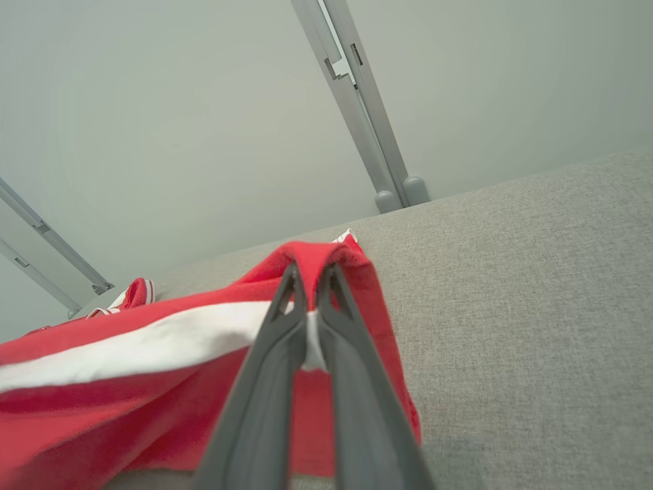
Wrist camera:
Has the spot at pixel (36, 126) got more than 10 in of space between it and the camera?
yes
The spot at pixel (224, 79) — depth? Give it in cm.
Close to 57.6 cm.
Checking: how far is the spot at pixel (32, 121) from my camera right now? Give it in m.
That's 0.704 m.
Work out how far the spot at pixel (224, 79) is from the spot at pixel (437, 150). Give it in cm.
The distance is about 39.2 cm.
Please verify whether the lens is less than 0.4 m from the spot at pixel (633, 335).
yes
